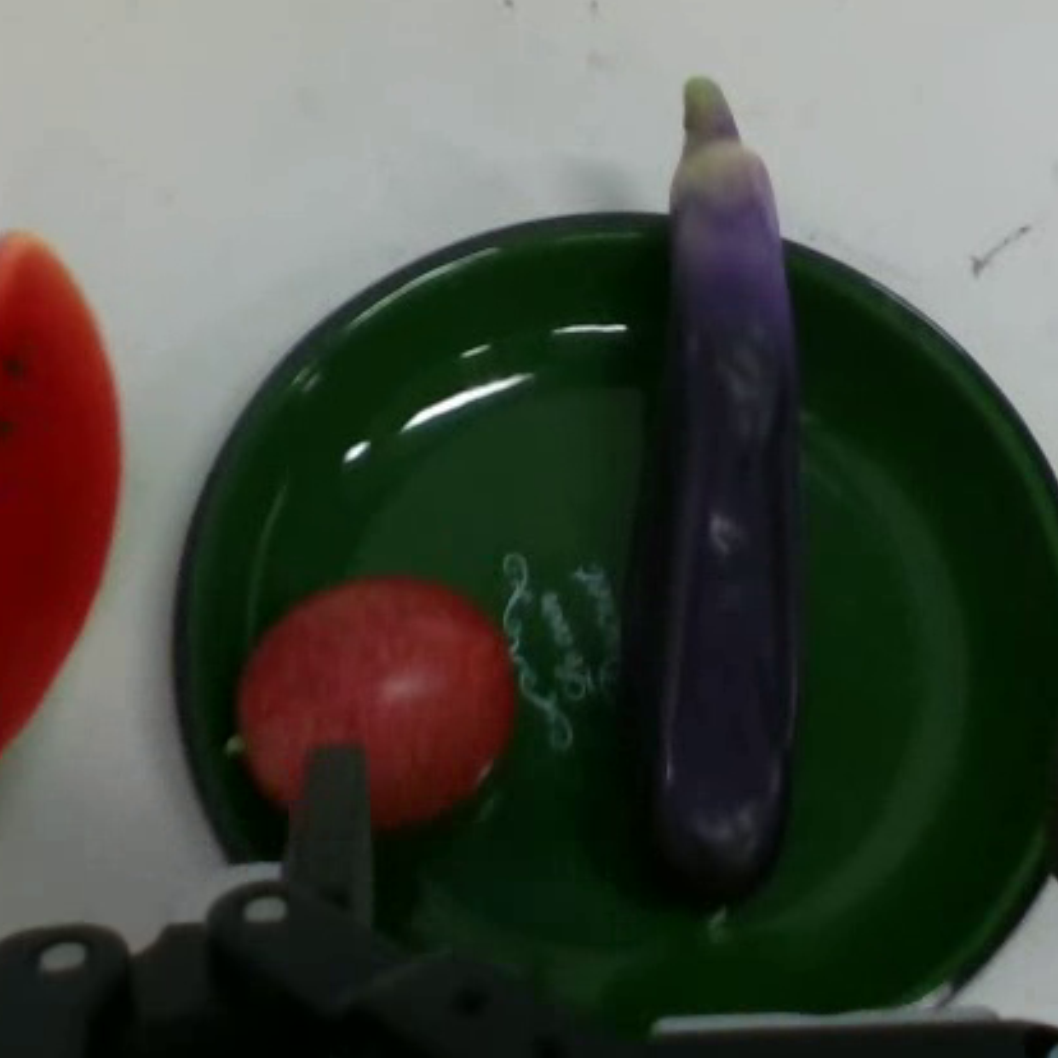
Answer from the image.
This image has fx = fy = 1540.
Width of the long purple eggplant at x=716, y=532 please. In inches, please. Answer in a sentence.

Side to side, the width of the long purple eggplant at x=716, y=532 is about 1.4 in.

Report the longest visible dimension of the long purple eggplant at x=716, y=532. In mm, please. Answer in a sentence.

Judging from the image, the long purple eggplant at x=716, y=532 is about 185 mm long.

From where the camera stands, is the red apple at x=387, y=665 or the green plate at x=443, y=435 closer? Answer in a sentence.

Checking the red apple at x=387, y=665 against the green plate at x=443, y=435, the one with less depth is the red apple.

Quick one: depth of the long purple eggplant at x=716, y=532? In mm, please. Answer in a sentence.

The long purple eggplant at x=716, y=532 sits 353 mm from the camera.

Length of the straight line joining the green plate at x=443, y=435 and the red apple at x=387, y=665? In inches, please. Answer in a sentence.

The Euclidean distance from the green plate at x=443, y=435 to the red apple at x=387, y=665 measures 3.6 in.

